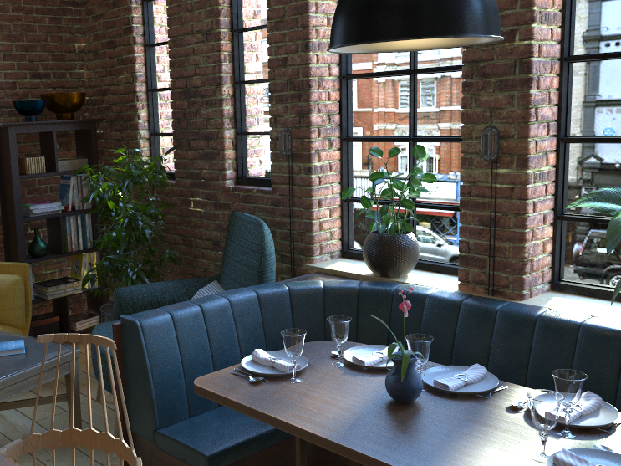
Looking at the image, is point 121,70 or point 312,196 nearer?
point 312,196

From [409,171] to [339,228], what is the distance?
1.87 ft

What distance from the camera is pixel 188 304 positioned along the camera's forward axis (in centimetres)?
333

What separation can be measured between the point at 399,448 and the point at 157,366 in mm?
1222

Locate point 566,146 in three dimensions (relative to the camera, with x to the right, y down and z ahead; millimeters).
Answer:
(1106, -377, 3440)

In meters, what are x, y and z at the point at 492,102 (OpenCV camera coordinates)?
(0.77, -0.56, 3.32)

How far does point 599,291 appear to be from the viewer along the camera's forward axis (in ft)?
11.1

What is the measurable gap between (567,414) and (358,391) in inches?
27.3

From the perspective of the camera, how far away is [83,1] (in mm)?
5376

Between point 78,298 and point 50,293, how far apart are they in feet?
1.93

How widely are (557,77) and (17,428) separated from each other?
322cm

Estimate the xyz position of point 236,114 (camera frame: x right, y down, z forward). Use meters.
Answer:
(-0.46, -0.74, 4.57)

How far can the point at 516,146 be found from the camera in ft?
10.7

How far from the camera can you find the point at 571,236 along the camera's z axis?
348 centimetres

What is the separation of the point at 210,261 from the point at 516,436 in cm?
276

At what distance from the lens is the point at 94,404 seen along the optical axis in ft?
13.9

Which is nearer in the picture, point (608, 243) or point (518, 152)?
point (608, 243)

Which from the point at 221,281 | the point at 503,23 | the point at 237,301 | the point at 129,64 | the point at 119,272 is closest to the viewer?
the point at 503,23

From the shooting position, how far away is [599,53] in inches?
130

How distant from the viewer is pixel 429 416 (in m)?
2.53

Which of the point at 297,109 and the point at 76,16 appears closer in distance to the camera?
the point at 297,109

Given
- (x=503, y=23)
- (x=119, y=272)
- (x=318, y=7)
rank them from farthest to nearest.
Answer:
(x=119, y=272) → (x=318, y=7) → (x=503, y=23)

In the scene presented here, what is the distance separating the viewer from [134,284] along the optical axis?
4.52 m
